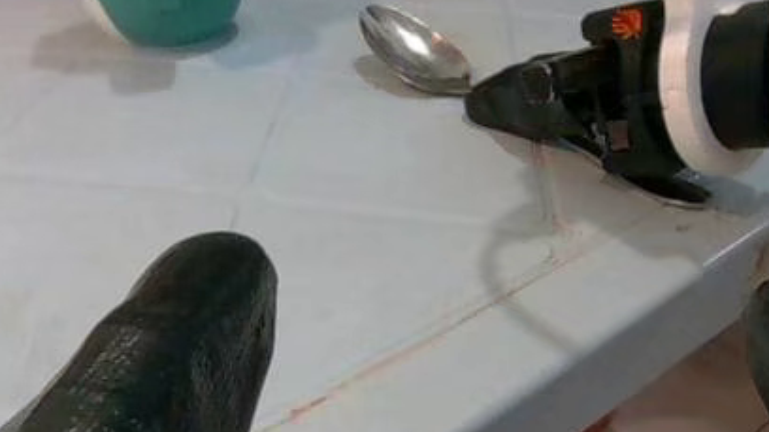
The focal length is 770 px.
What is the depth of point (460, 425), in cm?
19.4
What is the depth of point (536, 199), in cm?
27.7
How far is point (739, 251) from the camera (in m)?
0.260
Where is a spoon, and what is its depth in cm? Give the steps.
Pixel: (406, 44)
Edges: (399, 73), (430, 28)
Apparent span = √((430 − 399)² + (73 − 28)²) = 55 px
Real span ≈ 2.6 cm
Depth = focal length × real span / apparent span = 770 × 2.6 / 55 = 36.4 cm
